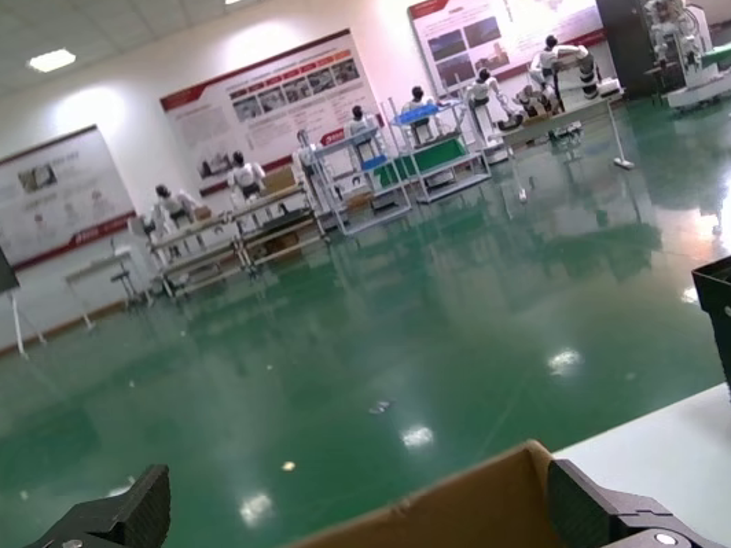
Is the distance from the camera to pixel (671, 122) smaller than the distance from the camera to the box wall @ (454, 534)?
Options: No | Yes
No
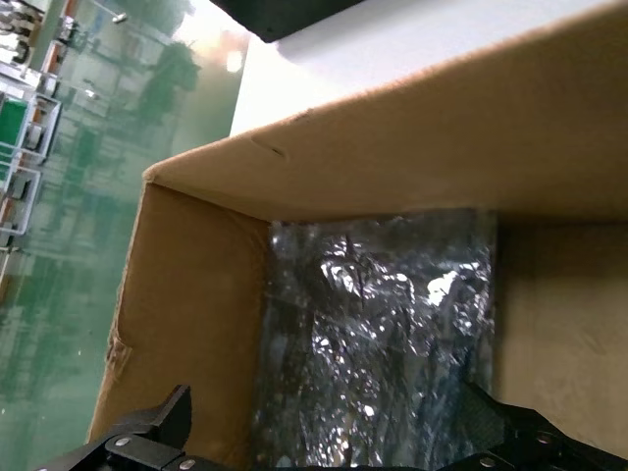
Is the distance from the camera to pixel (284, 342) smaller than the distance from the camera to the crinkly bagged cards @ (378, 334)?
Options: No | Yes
No
